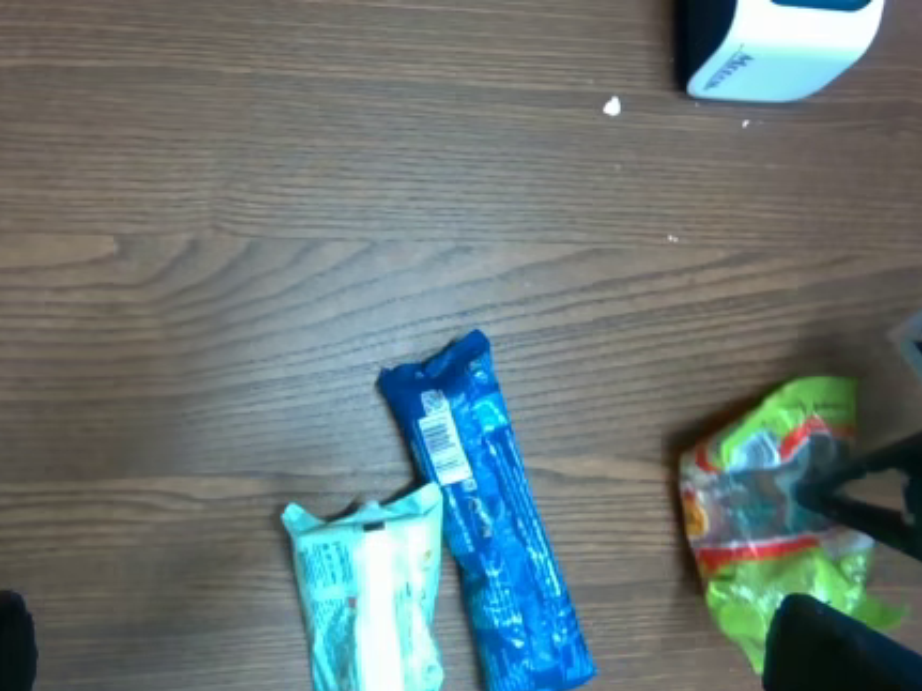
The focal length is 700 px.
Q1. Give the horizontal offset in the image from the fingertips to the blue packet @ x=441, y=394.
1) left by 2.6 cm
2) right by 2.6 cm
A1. 2

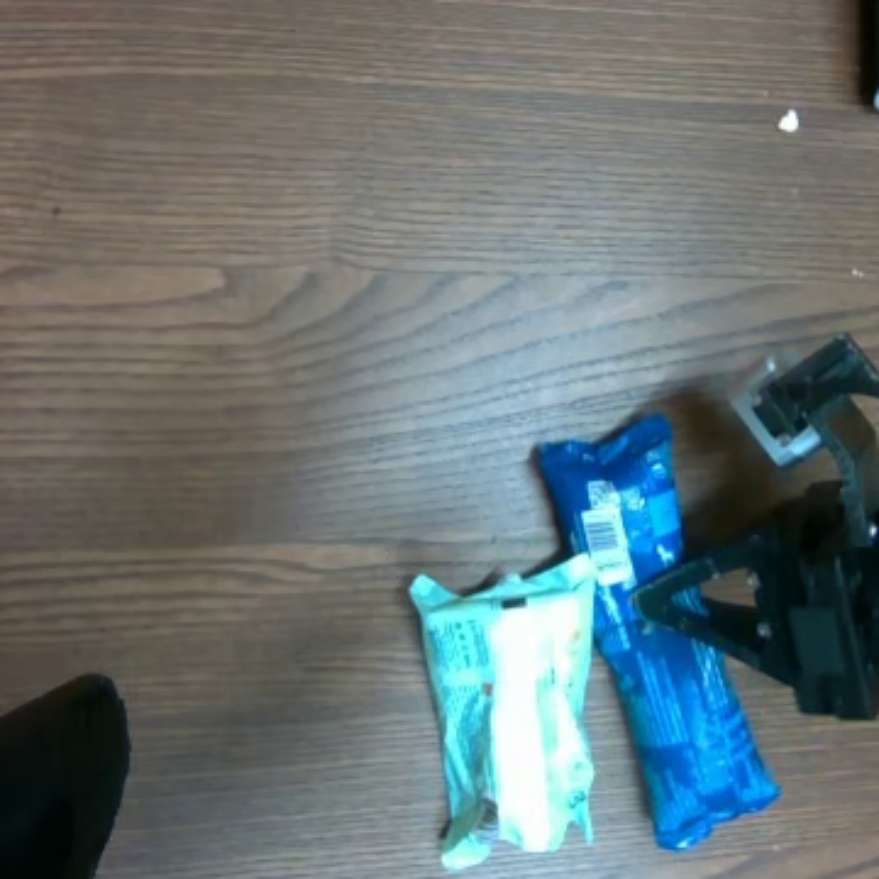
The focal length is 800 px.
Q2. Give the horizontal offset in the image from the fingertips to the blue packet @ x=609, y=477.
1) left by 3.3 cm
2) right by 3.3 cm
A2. 2

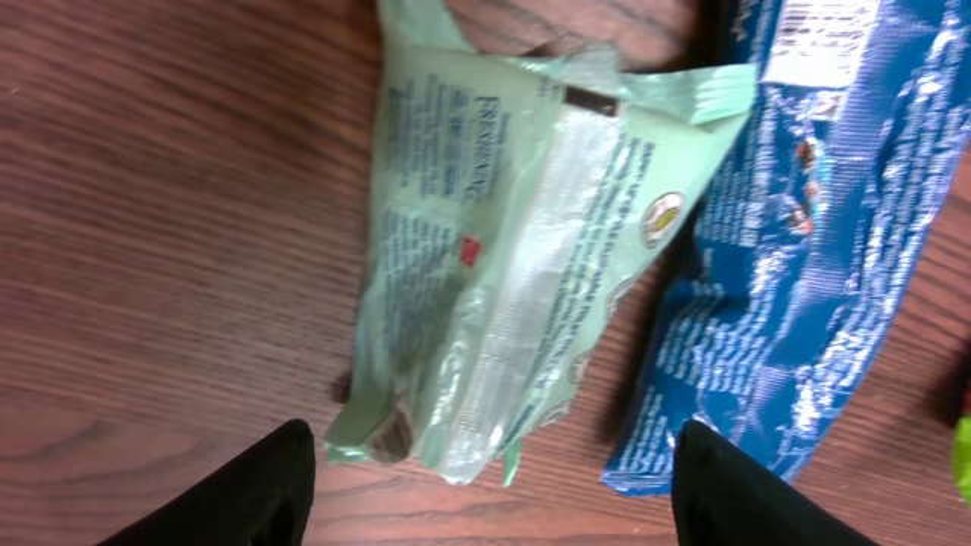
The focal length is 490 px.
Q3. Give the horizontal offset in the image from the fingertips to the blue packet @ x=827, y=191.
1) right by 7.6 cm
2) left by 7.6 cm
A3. 1

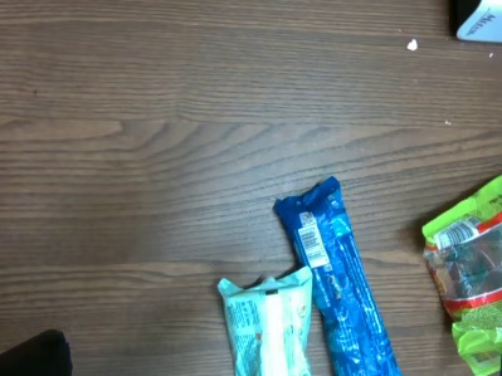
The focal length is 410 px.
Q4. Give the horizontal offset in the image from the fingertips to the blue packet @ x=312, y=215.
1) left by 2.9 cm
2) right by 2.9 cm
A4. 2

